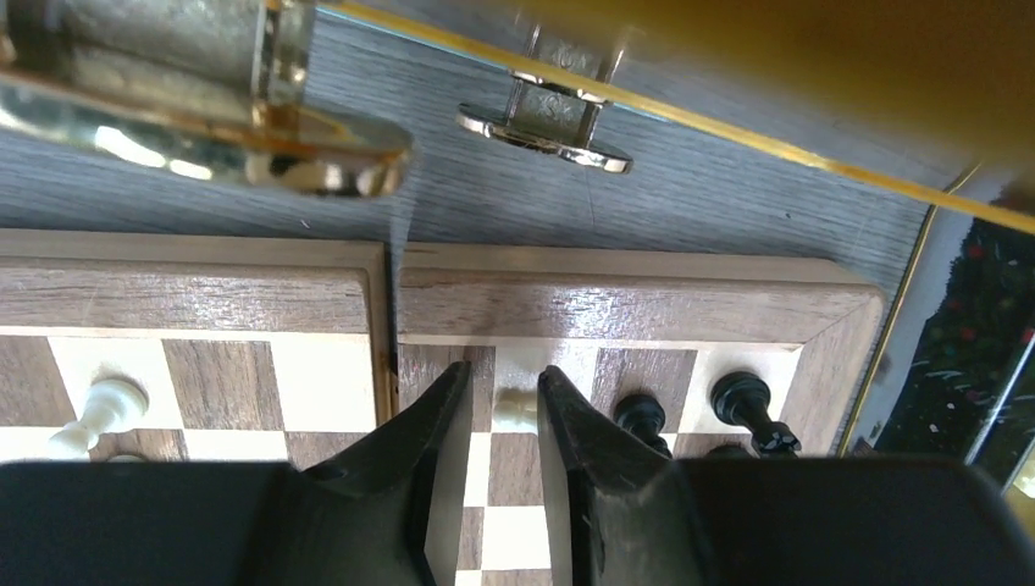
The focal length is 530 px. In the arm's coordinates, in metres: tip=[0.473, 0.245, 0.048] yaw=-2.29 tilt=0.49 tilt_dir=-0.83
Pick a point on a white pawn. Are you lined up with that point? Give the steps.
White pawn: pixel (116, 402)
Spot straight below the gripper: (499, 357)
Offset right in the image ≈ -0.107 m
Offset up in the image ≈ -0.009 m
Image right, in the arm's axes = (cos(yaw), sin(yaw)) = (cos(-2.29), sin(-2.29)) = (-0.659, -0.752)
Image up, in the arm's axes = (-sin(yaw), cos(yaw)) = (0.752, -0.659)
Move = offset right · image right + offset up · image up = -0.107 · (-0.659, -0.752) + (-0.009) · (0.752, -0.659) = (0.064, 0.086) m
Target = tip + move = (0.473, 0.245) + (0.064, 0.086) = (0.537, 0.331) m
Length of the move = √(0.064² + 0.086²) = 0.107 m
Lined up (within 0.02 m)? 0.107 ≥ 0.02, so no
